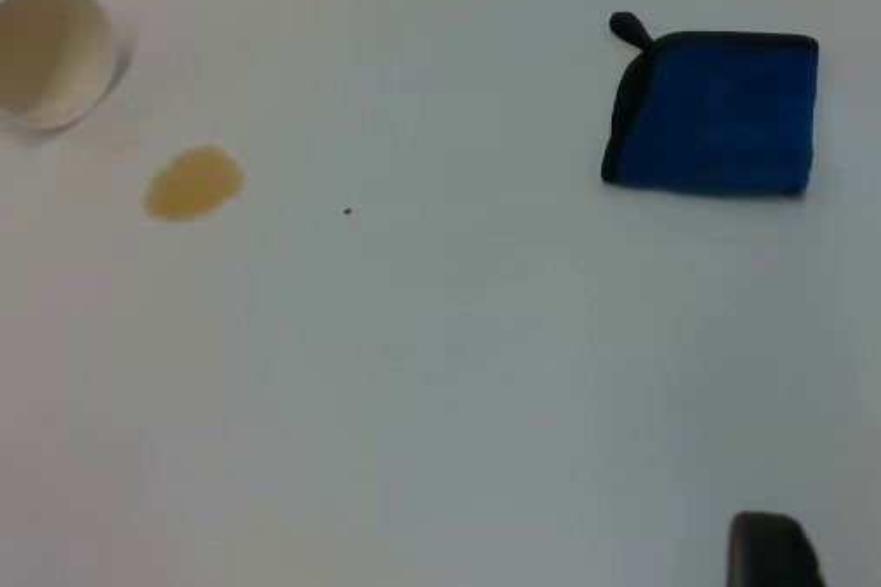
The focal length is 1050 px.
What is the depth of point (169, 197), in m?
0.613
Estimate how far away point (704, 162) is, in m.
0.582
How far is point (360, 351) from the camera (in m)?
0.550
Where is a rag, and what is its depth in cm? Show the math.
Position in the image: (716, 110)
Opposite edges: (615, 101), (812, 115)
Size in pixels = sqrt((812 - 615)^2 + (115 - 101)^2) = 197 px
True size ≈ 11.2 cm
Distance = focal length * true size / size in pixels = 1050 * 11.2 / 197 = 59.7 cm
